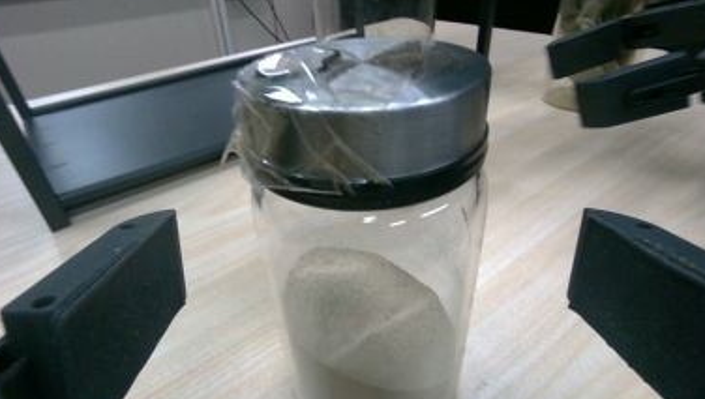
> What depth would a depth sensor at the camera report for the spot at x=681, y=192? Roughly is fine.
~231 millimeters
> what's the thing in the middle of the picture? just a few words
a clear shaker jar of powder
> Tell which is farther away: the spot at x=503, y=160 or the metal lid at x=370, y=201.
the spot at x=503, y=160
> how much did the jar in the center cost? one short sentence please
i can't tell what it cost from the photo.
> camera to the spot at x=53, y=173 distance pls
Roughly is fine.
~262 millimeters
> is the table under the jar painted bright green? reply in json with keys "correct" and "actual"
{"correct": false, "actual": "the table is a light wood-grain color"}
